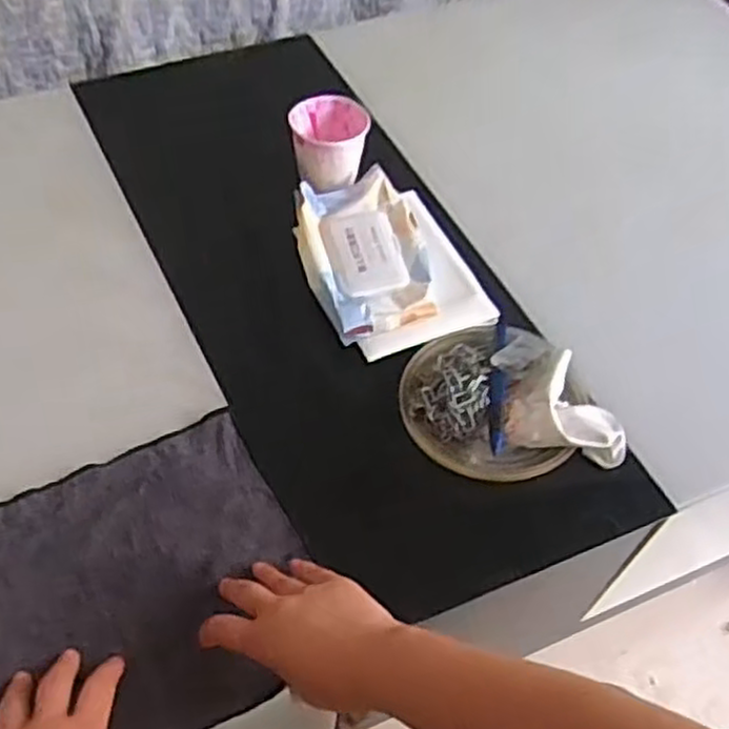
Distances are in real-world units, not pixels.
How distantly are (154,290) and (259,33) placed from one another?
0.72m

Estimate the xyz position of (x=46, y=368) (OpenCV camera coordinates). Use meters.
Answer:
(-0.258, 0.008, 0.631)

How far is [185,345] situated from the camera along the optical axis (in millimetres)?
664

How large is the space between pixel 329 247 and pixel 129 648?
397mm

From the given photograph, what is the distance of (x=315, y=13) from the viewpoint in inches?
52.96

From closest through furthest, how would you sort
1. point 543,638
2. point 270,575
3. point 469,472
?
point 270,575, point 469,472, point 543,638

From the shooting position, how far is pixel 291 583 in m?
0.47

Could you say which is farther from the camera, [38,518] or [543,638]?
[543,638]

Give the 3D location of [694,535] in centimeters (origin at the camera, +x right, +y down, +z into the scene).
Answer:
(40.5, 21.8, 95.0)

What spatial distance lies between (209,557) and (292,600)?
12.0 centimetres

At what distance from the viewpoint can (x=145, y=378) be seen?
2.062ft

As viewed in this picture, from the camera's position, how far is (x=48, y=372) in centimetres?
62.8

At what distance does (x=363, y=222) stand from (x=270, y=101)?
6.81 inches

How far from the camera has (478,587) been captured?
527 mm

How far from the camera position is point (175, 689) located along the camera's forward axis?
1.522 feet

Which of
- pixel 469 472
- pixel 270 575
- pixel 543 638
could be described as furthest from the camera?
pixel 543 638

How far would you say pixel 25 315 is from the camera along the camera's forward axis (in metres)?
0.66

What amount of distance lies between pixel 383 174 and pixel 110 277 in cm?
26.7

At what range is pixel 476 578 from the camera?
1.736ft

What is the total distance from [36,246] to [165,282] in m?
0.11

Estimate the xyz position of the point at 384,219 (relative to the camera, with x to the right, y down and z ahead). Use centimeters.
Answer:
(1.5, -12.2, 75.7)
